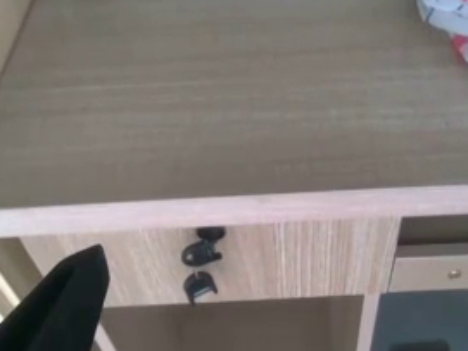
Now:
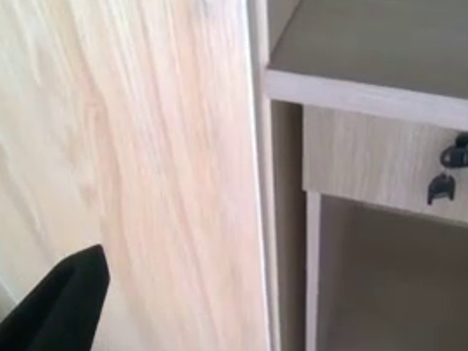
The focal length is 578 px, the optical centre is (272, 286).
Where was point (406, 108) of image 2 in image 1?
[124, 217]
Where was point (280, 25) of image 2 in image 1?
out of view
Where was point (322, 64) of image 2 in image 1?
[16, 188]
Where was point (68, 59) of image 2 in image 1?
out of view
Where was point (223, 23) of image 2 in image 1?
out of view
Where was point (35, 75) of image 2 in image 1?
out of view
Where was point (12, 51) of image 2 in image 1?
out of view
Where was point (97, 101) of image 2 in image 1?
out of view
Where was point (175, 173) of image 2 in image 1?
out of view
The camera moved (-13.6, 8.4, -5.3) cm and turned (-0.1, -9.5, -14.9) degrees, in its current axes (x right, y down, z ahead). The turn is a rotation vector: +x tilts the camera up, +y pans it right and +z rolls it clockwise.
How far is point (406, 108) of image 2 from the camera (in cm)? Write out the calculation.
Match in image 1: (124, 217)
Lens distortion: small
Corrected for the turn = (124, 217) rotated by (0.1, 9.5, 14.9) degrees = (244, 195)
Parallax in x = 244 - 406 = -162 px
Pixels from centre = 244 - 272 = -28 px
Depth = (focal length × move right - pixels from centre × move ahead) / parallax = (578 × (-13.6) - (-28) × (-5.3)) / (-162) = (-7860.8 - 148.4) / (-162) = -8009.2 / (-162) = 49.4 cm
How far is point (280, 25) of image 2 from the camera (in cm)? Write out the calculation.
Match in image 1: out of view, so can't triangulate
Depth by eye ≈ 50.5 cm
